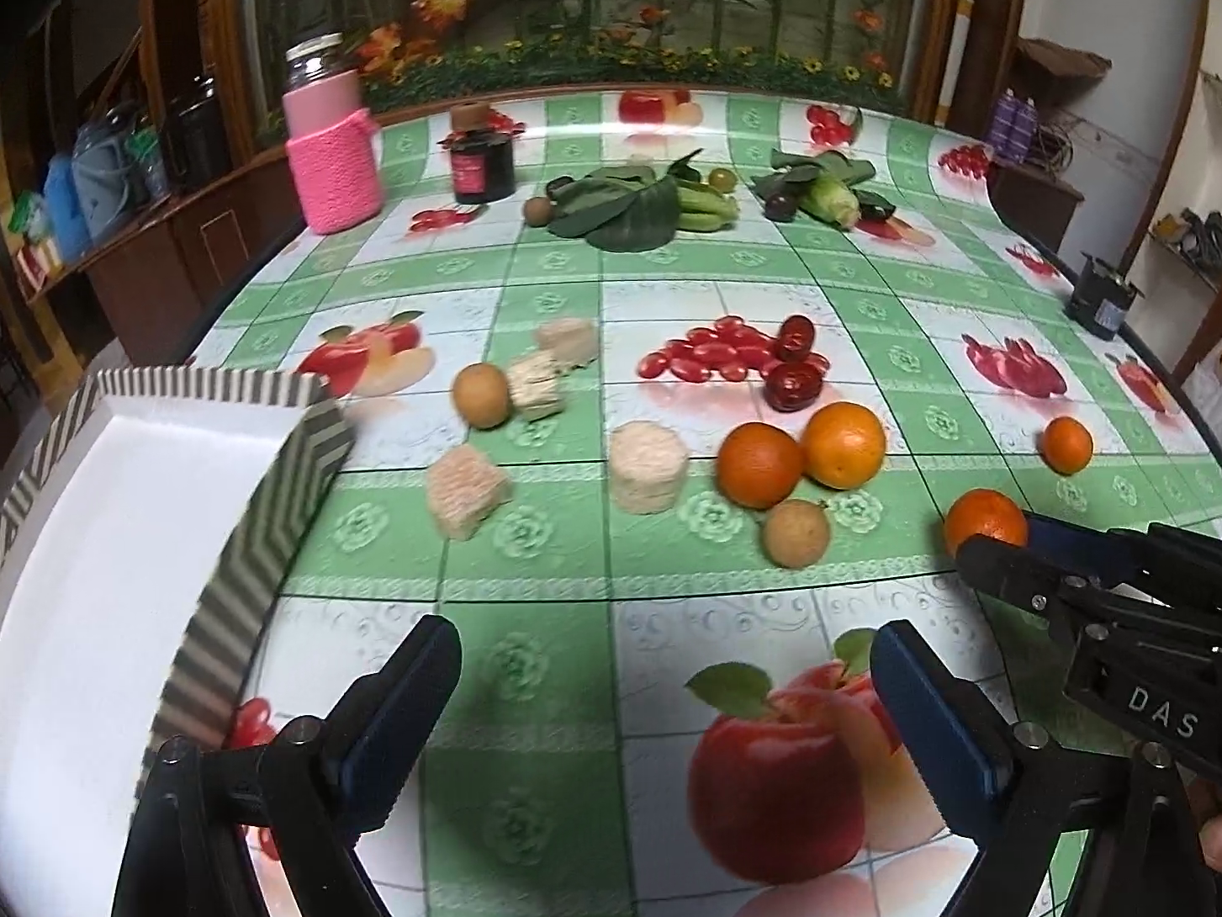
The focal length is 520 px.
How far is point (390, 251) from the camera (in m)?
0.32
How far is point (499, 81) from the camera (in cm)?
90.0
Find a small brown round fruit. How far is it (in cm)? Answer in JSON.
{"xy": [795, 527], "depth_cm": 16.4}
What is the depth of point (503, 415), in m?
0.20
